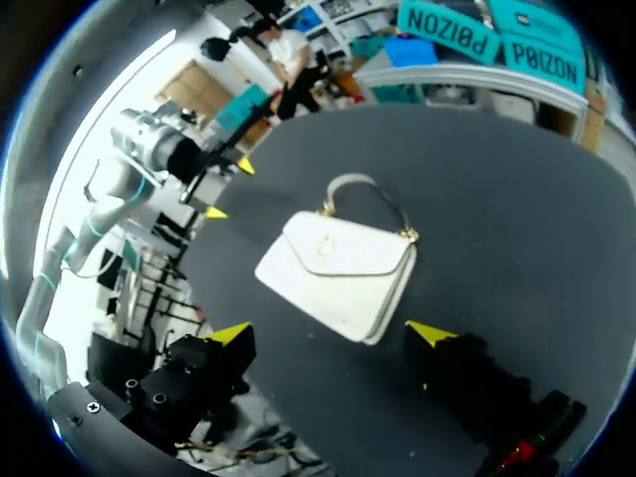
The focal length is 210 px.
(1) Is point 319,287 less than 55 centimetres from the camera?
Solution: Yes.
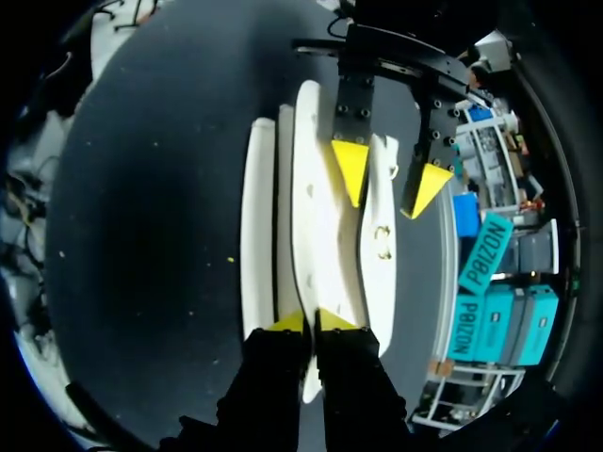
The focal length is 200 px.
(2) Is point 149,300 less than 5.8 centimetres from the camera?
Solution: No.
